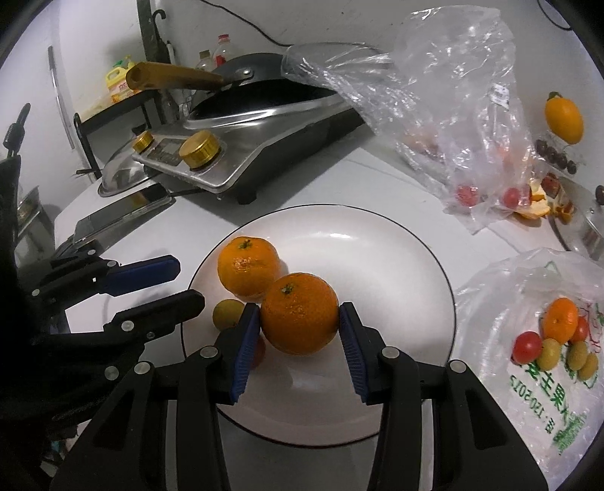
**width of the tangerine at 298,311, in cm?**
approx. 3.9 centimetres

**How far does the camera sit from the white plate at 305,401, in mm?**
approx. 111 millimetres

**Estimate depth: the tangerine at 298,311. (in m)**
approx. 0.106 metres

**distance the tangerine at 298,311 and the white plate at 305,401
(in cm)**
approx. 5.8 centimetres

